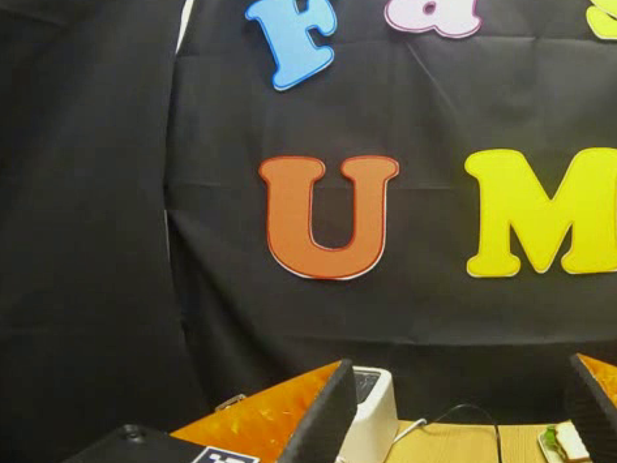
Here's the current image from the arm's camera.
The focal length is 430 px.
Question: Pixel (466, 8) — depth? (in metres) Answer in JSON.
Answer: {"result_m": 0.805}

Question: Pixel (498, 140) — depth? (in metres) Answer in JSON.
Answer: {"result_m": 0.802}

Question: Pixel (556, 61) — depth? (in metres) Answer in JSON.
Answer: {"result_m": 0.725}

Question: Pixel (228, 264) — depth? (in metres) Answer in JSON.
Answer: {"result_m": 1.000}

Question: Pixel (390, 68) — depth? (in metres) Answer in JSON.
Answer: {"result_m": 0.886}

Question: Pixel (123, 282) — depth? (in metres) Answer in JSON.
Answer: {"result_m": 0.898}

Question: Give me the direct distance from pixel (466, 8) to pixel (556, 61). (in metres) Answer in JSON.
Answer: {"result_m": 0.269}

